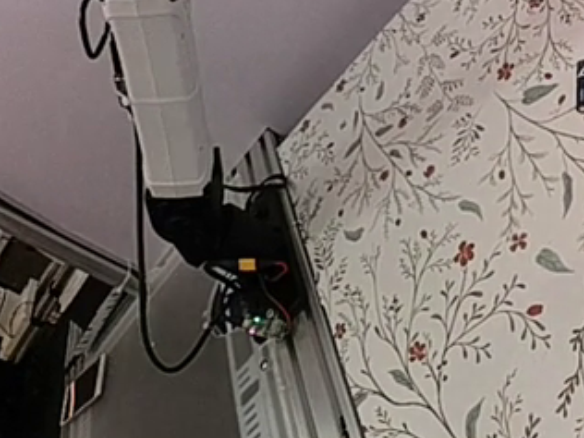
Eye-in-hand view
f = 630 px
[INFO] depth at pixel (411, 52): 62.1 cm.
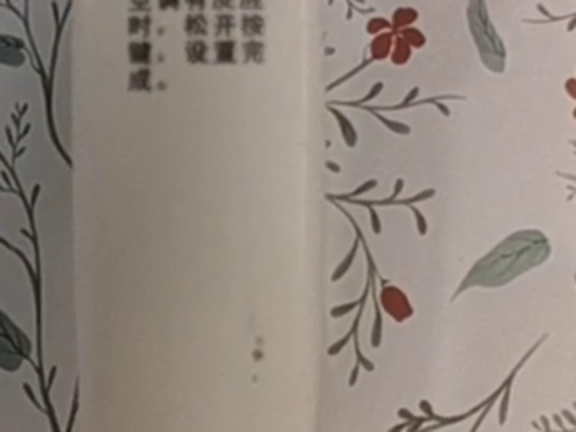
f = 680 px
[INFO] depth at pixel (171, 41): 7.2 cm.
